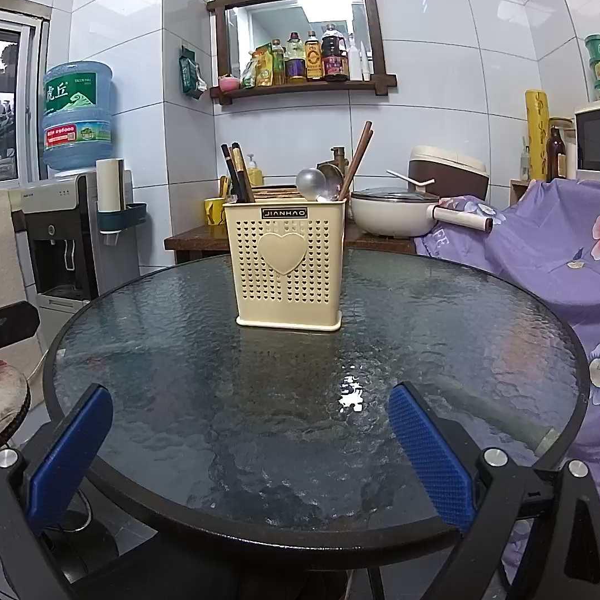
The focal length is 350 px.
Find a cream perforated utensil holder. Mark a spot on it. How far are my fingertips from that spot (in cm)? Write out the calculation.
Where the fingertips would meet: at (252, 381), depth ≈ 12.9 cm
Cream perforated utensil holder: at (284, 243), depth ≈ 39.8 cm
Ahead = object depth - fingertip depth = 39.8 - 12.9 = 26.9 cm
Right of the fingertips ≈ 4.0 cm
Down from the fingertips ≈ -8.7 cm
Total distance = √(ahead² + right² + down²) = √(26.9² + 4.0² + (-8.7)²) = 28.6 cm
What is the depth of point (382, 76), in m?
1.092
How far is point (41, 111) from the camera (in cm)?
107.0
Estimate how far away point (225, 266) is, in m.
0.759
